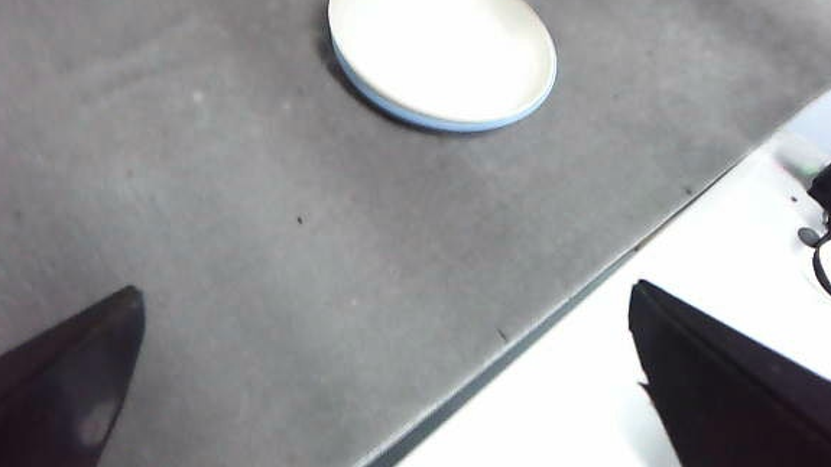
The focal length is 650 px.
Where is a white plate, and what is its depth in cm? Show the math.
Position in the image: (438, 42)
Endpoints: (330, 18), (556, 68)
Size in pixels = sqrt((556 - 330)**2 + (68 - 18)**2) = 231 px
True size ~ 19.8 cm
Depth = focal length * true size / size in pixels = 650 * 19.8 / 231 = 55.7 cm
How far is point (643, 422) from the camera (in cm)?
42.1
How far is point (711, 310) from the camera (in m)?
0.479
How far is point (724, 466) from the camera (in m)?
0.093
